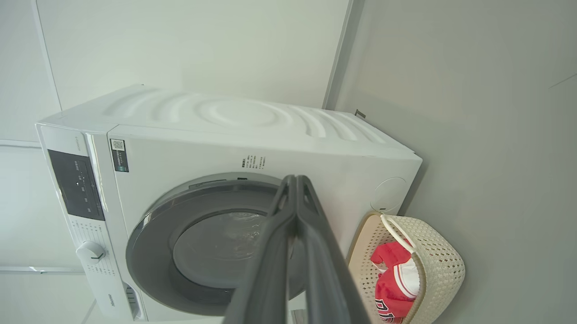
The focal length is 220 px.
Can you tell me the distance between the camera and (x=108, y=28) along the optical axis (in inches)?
28.18

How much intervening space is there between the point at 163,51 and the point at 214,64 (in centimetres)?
17.3

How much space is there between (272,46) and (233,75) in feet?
0.593

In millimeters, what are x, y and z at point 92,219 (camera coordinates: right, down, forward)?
(-347, 105, 393)

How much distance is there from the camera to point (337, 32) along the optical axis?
0.816 metres

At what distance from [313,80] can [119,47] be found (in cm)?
69.7

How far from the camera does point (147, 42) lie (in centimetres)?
74.7

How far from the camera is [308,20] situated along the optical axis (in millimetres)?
787

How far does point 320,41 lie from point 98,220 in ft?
2.771

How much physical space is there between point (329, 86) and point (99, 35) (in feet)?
2.719

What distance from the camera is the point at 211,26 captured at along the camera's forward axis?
2.476 feet

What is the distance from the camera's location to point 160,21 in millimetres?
727

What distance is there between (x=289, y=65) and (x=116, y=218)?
0.733 m

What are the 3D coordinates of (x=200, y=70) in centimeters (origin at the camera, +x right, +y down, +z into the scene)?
(-30.7, -33.2, 80.6)

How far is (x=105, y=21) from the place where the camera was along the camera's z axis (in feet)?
2.320

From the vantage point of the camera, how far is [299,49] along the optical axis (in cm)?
82.9

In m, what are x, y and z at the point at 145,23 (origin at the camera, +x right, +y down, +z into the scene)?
(-0.462, -0.463, 0.722)

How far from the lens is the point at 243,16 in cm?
75.3
